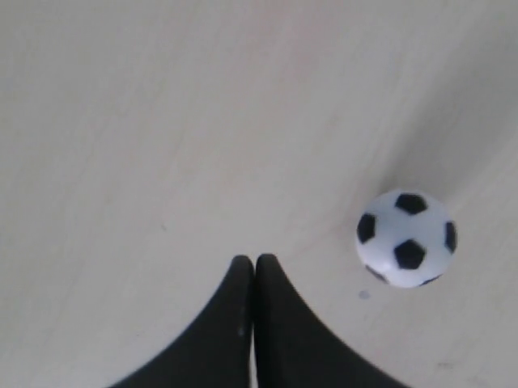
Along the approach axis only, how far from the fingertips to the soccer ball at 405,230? 1.8 cm
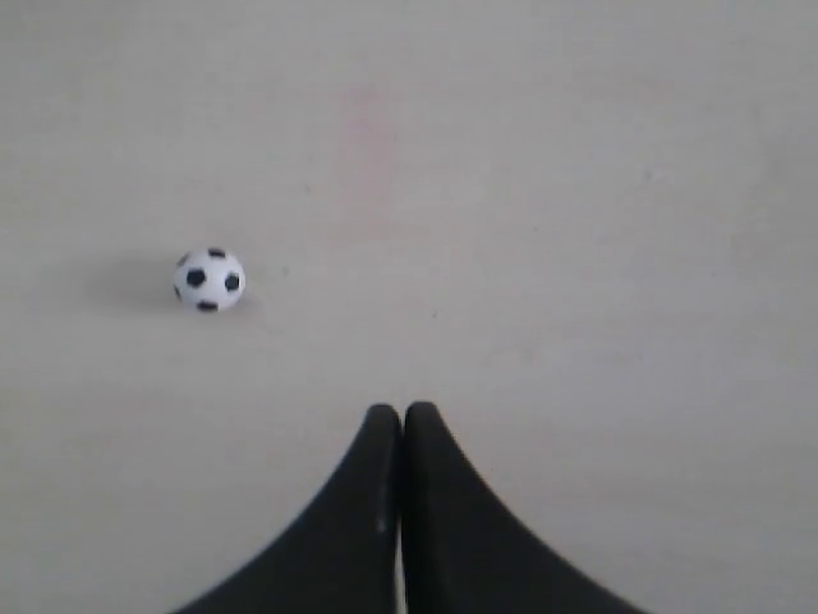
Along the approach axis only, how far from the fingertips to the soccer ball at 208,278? 19.7 cm
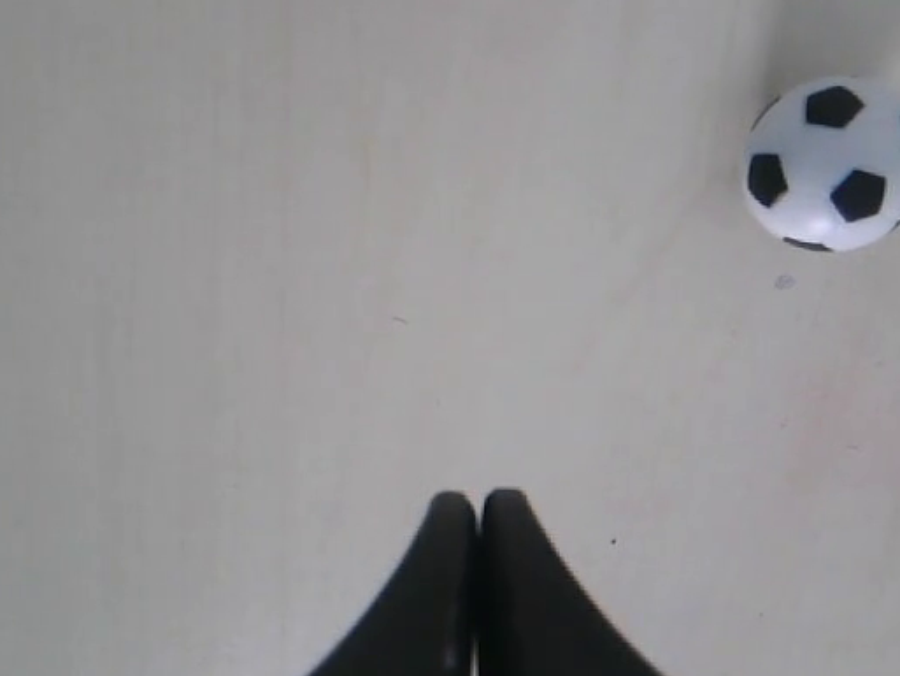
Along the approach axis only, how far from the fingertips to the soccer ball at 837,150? 6.2 cm
